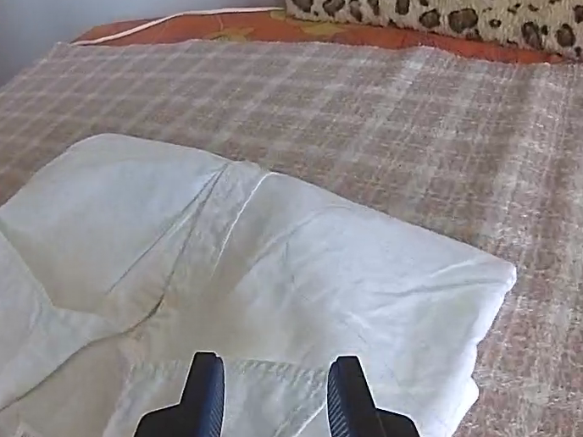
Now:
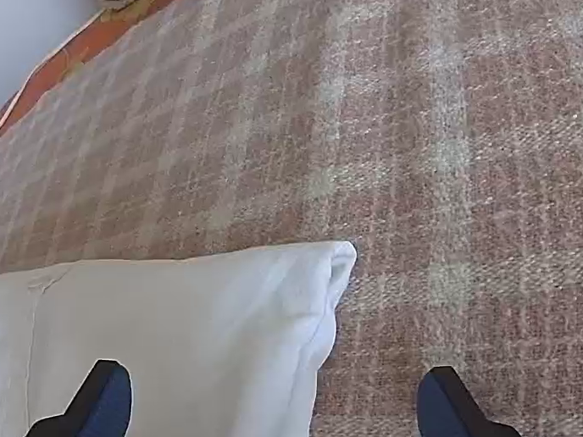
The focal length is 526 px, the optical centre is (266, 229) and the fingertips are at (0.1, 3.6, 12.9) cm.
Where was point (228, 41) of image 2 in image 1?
[421, 105]
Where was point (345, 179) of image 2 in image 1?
[508, 234]
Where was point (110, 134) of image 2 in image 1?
[286, 110]
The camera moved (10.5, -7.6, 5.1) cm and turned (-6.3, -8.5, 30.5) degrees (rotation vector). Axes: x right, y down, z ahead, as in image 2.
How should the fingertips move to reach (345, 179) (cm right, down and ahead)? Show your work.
Match in image 1: (508, 234)
Lens distortion: too large to triangulate
Depth ≈ 16.8 cm
Right of the camera = (x − centre x) × depth ÷ focal length = (345 − 266) × 16.8 ÷ 526 = 2.5 cm
Down from the camera = (y − centre y) × depth ÷ focal length = (179 − 229) × 16.8 ÷ 526 = -1.6 cm
Offset = (right, down, depth) − fingertips = (2.5, -1.6, 16.8) − (0.1, 3.6, 12.9) = (2.4, -5.2, 3.9) cm
Between the fingers? no
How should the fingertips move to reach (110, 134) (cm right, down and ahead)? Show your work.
Match in image 1: (286, 110)
Lens distortion: small
Without the rotation = (286, 110) rotated by (6.3, 8.5, -30.5) degrees = (282, 35)
Parallax in x = 282 − 110 = 172 px
Pixels from centre = 282 − 266 = 16 px
Depth = (focal length × move right − pixels from centre × move ahead) ÷ parallax = (526 × 10.5 − 16 × 5.1) ÷ 172 = (5523 − 81.6) ÷ 172 = 5441.4 ÷ 172 = 31.6 cm
Right of the camera ≈ -9.8 cm
Down from the camera ≈ -6.0 cm
Offset = (right, down, depth) − fingertips = (-9.8, -6.0, 31.6) − (0.1, 3.6, 12.9) = (-9.9, -9.6, 18.7) cm
Between the fingers? no
